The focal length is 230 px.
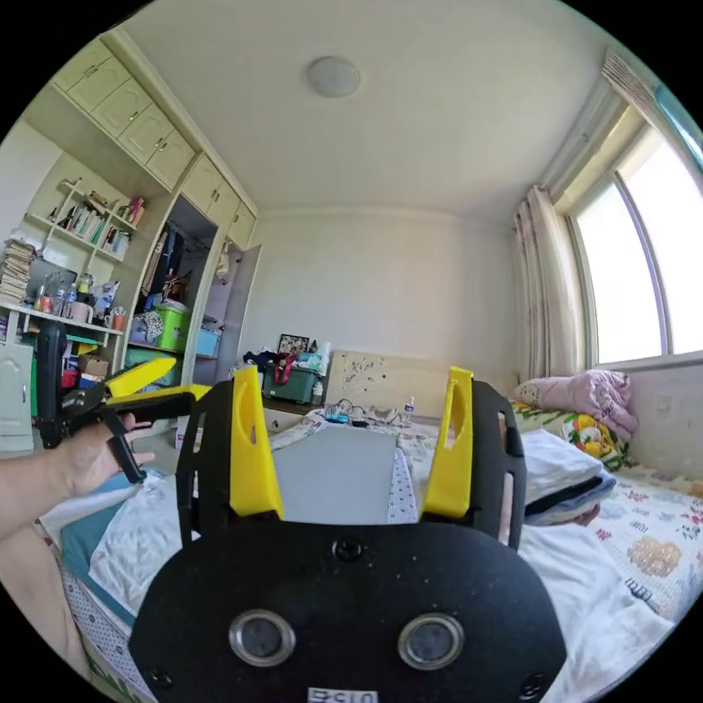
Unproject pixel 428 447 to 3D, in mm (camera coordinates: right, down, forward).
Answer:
(559, 689, 1562)

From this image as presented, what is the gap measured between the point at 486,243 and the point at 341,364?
9.566 feet

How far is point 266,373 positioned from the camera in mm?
2706

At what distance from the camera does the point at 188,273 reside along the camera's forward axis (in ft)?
9.430

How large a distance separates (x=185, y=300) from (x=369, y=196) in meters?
3.058

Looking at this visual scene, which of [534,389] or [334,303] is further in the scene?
[334,303]

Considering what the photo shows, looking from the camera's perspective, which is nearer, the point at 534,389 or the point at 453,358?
the point at 534,389

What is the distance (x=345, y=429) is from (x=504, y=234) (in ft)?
12.520

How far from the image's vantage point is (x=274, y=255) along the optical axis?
11.395 feet

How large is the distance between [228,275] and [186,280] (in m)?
0.702

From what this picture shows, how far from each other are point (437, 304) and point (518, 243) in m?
1.612

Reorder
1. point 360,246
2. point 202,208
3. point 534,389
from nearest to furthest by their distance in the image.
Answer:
point 534,389 → point 202,208 → point 360,246

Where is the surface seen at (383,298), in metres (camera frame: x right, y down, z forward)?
(0.432, -0.727, 3.187)

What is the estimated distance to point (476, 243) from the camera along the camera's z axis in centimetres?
315.1

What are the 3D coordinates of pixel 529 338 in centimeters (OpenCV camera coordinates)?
(225.9, -20.9, 249.7)

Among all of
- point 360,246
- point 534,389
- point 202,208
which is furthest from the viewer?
point 360,246

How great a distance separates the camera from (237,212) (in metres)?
3.124

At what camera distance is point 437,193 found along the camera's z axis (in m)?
2.870

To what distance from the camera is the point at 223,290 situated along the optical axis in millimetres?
3398

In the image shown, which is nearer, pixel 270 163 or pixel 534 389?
pixel 534 389

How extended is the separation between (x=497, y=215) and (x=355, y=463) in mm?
3983

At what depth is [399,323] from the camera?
3108 millimetres

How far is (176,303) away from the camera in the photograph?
2.403m
